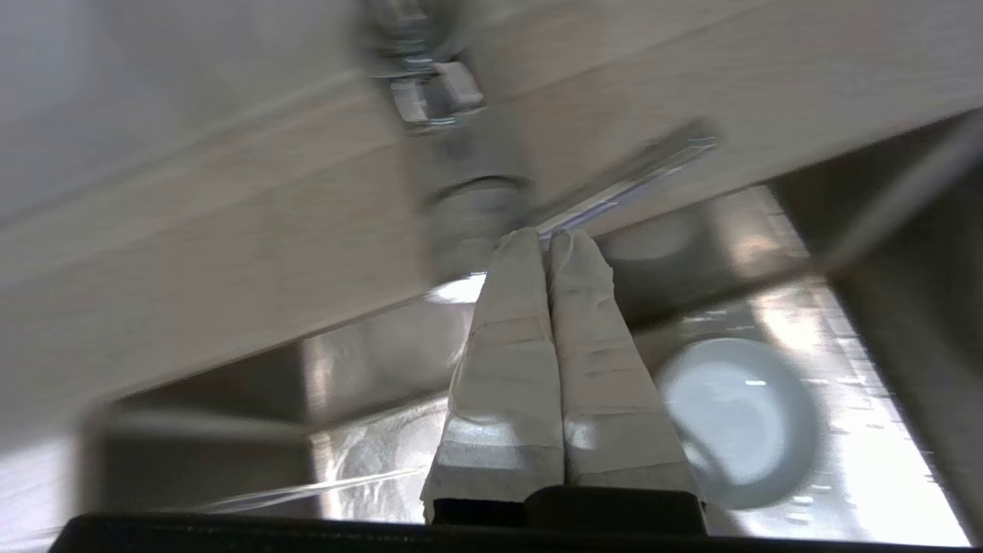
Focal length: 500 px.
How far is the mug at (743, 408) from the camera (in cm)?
35.2
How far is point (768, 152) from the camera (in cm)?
23.8
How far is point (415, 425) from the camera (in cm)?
43.9
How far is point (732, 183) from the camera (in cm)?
24.0
